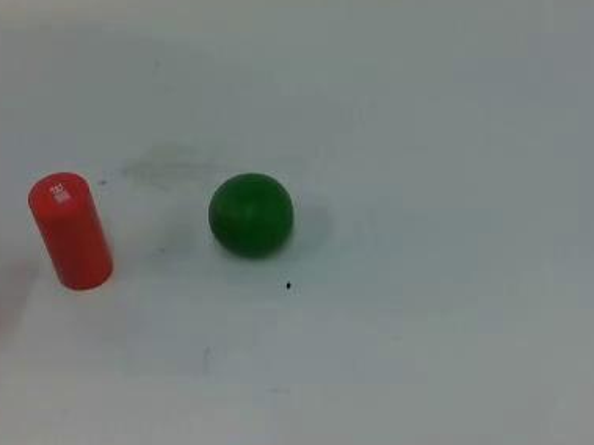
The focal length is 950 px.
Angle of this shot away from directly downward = 42 degrees
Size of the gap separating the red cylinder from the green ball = 0.052 m
